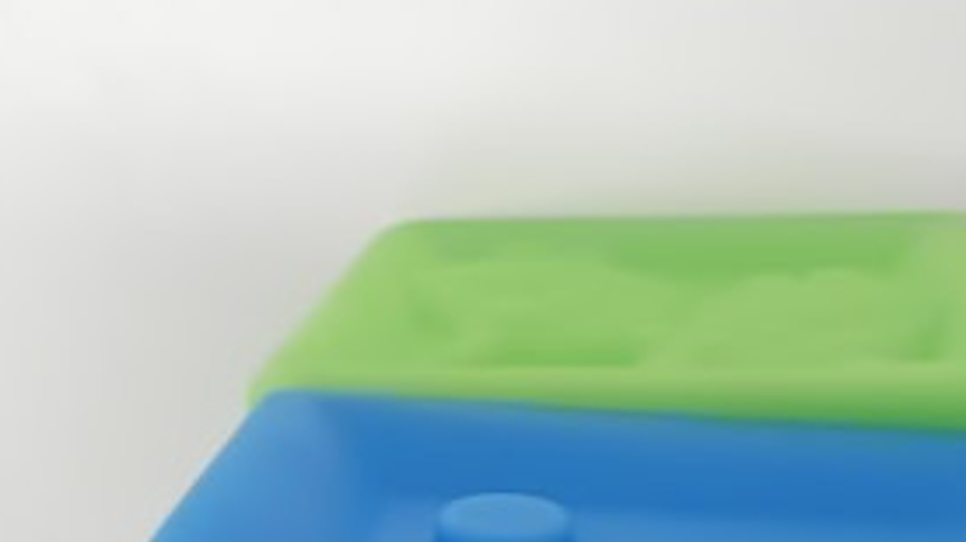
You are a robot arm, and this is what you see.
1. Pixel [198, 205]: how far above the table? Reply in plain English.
Measured up from the table, pixel [198, 205] is at 0.000 m.
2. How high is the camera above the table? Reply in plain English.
The camera is 0.157 m above the table.
